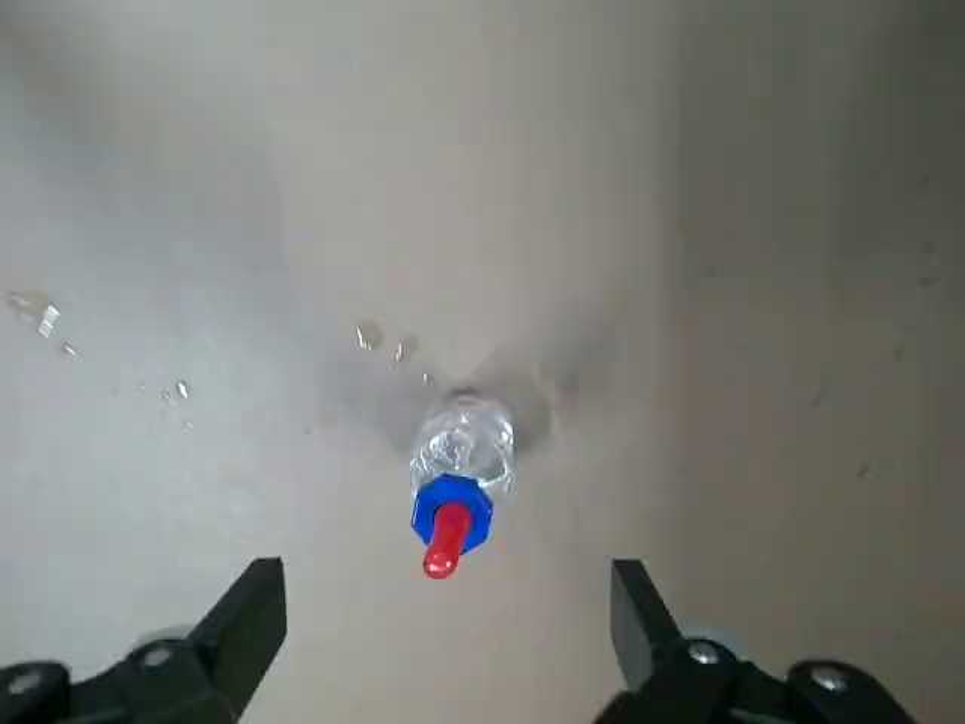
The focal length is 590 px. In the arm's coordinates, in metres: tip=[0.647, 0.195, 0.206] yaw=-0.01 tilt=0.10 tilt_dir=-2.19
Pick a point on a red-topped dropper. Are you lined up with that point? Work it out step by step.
Red-topped dropper: pixel (454, 519)
Where the gripper would land: (490, 390)
Offset right in the image ≈ -0.010 m
Offset up in the image ≈ -0.027 m
Image right, in the arm's axes = (cos(yaw), sin(yaw)) = (cos(-0.01), sin(-0.01)) = (1.000, -0.010)
Image up, in the arm's axes = (-sin(yaw), cos(yaw)) = (0.010, 1.000)
Move = offset right × image right + offset up × image up = -0.010 × (1.000, -0.010) + (-0.027) × (0.010, 1.000) = (-0.010, -0.027) m
New position = tip + move = (0.647, 0.195) + (-0.010, -0.027) = (0.637, 0.168) m
Distance to move = √((-0.010)² + (-0.027)²) = 0.029 m
Lined up (within 0.02 m)? 0.029 ≥ 0.02, so no
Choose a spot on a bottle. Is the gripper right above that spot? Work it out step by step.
Bottle: pixel (460, 466)
Where the gripper would land: (490, 390)
Offset right in the image ≈ -0.010 m
Offset up in the image ≈ -0.015 m
Image right, in the arm's axes = (cos(yaw), sin(yaw)) = (cos(-0.01), sin(-0.01)) = (1.000, -0.010)
Image up, in the arm's axes = (-sin(yaw), cos(yaw)) = (0.010, 1.000)
Move = offset right × image right + offset up × image up = -0.010 × (1.000, -0.010) + (-0.015) × (0.010, 1.000) = (-0.010, -0.015) m
New position = tip + move = (0.647, 0.195) + (-0.010, -0.015) = (0.637, 0.180) m
Distance to move = √((-0.010)² + (-0.015)²) = 0.018 m
Lined up (within 0.02 m)? 0.018 < 0.02, so yes
